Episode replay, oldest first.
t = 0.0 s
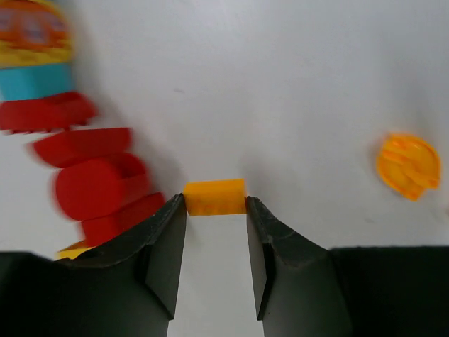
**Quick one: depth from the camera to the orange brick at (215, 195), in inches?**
5.5in

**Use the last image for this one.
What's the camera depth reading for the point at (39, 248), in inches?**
12.8in

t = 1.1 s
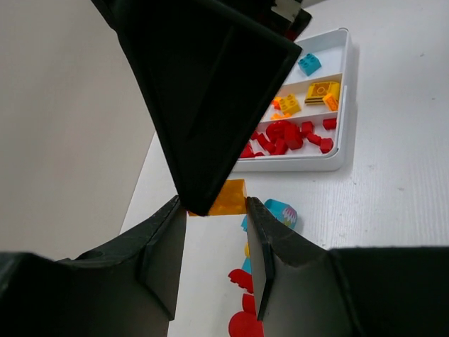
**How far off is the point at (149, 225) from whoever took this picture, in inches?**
4.0in

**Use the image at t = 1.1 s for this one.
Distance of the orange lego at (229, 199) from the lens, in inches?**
5.5in

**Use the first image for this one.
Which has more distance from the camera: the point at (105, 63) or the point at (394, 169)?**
the point at (105, 63)

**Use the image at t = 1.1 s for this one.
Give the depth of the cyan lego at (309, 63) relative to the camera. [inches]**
21.1in

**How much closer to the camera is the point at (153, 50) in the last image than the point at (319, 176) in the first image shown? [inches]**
3.4in

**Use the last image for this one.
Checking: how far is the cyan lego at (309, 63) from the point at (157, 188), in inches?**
16.8in

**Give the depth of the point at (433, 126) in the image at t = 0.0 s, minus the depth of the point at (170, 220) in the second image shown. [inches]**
2.1in

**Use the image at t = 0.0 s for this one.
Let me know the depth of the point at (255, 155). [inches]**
7.9in

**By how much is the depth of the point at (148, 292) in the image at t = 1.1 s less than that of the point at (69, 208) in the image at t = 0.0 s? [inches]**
4.4in

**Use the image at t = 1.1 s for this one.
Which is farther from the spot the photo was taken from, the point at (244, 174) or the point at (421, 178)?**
the point at (244, 174)

